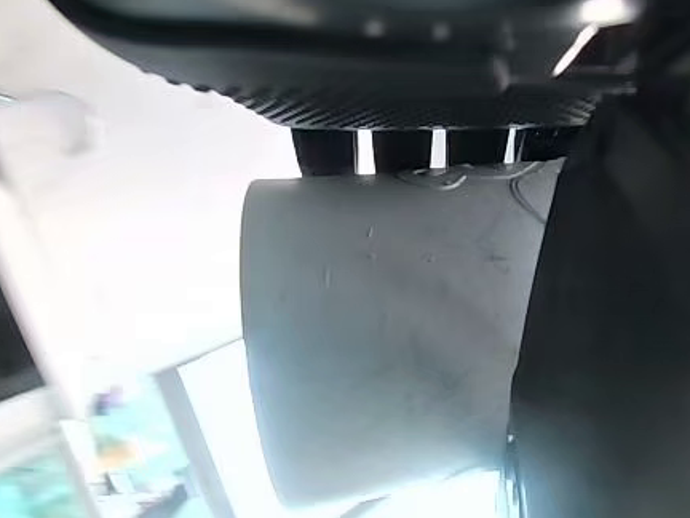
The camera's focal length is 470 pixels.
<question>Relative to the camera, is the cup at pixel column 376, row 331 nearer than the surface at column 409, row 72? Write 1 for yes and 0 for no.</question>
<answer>0</answer>
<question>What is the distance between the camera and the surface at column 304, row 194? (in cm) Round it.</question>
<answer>9 cm</answer>
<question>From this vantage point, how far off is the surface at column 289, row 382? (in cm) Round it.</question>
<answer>8 cm</answer>
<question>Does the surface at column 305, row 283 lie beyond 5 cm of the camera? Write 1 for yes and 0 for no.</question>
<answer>1</answer>
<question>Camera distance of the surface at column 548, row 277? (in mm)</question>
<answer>58 mm</answer>
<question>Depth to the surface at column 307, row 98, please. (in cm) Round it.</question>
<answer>7 cm</answer>
